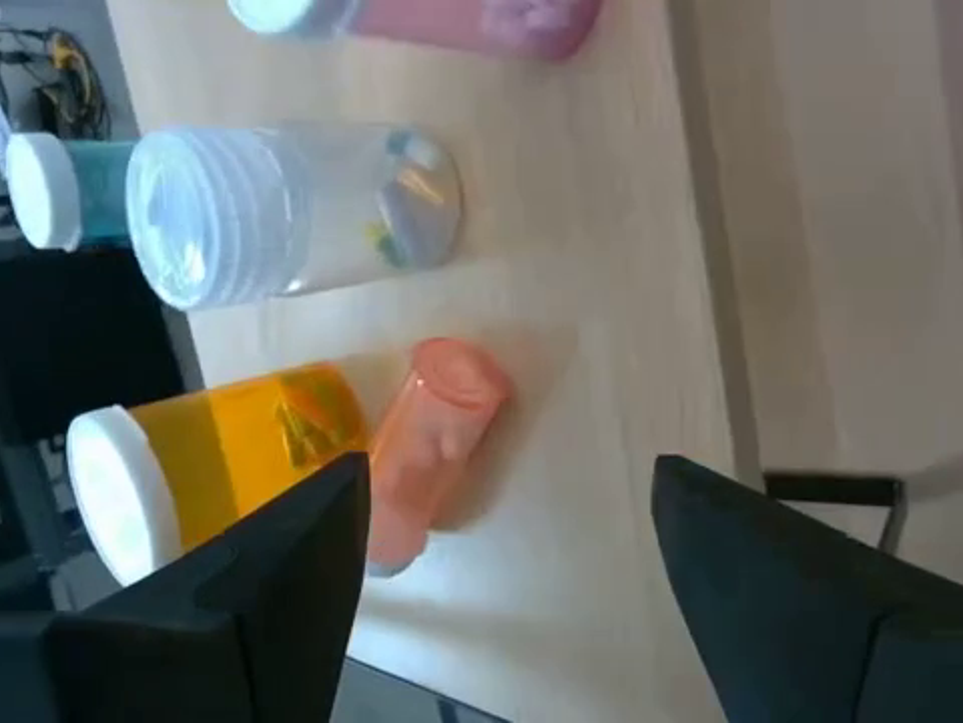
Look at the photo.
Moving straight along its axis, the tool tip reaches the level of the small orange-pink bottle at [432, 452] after 0.04 m.
